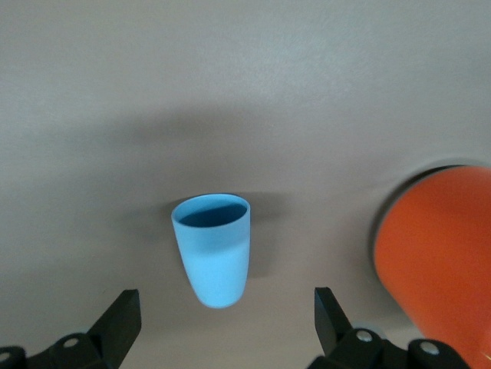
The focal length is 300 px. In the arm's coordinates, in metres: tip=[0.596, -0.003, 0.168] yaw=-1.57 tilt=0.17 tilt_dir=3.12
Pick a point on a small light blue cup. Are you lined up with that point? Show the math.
Small light blue cup: at (209, 267)
Spot straight below the gripper: (236, 202)
Error right in the picture ≈ -0.025 m
Error up in the picture ≈ -0.048 m
Picture right, in the arm's axes = (cos(yaw), sin(yaw)) = (cos(-1.57), sin(-1.57)) = (0.001, -1.000)
Picture up, in the arm's axes = (-sin(yaw), cos(yaw)) = (1.000, 0.001)
Move = error right * picture right + error up * picture up = -0.025 * (0.001, -1.000) + (-0.048) * (1.000, 0.001) = (-0.048, 0.025) m
Target = tip + move = (0.596, -0.003) + (-0.048, 0.025) = (0.548, 0.022) m
Length of the move = sqrt((-0.048)^2 + 0.025^2) = 0.054 m
Lined up (within 0.02 m)? 0.054 >= 0.02, so no
